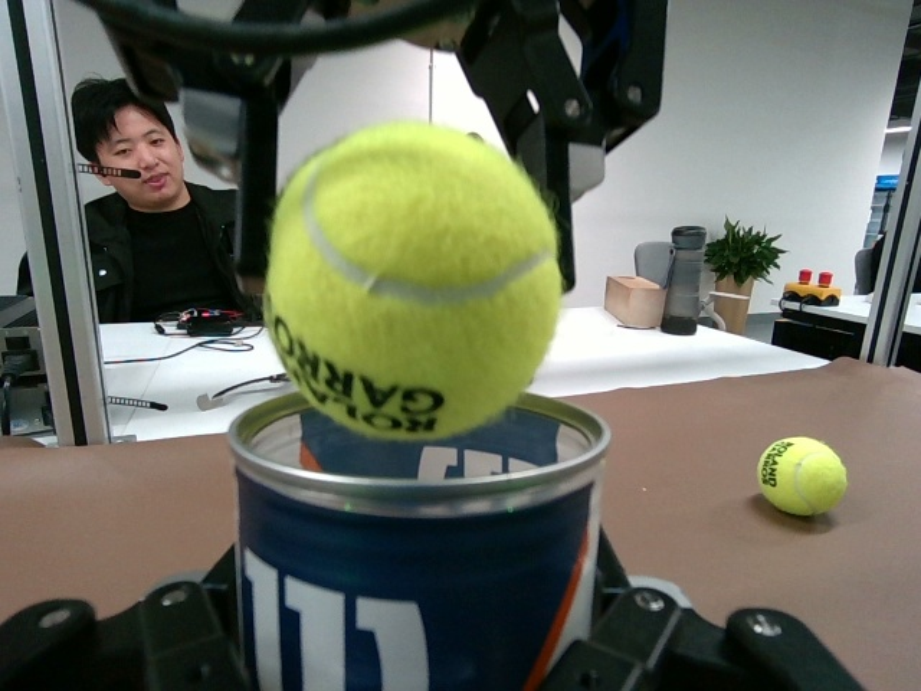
Query: Compare the tennis ball at column 415, row 278 and the can at column 418, row 576: which is nearer the fingertips?
(a) the tennis ball
(b) the can
Result: b
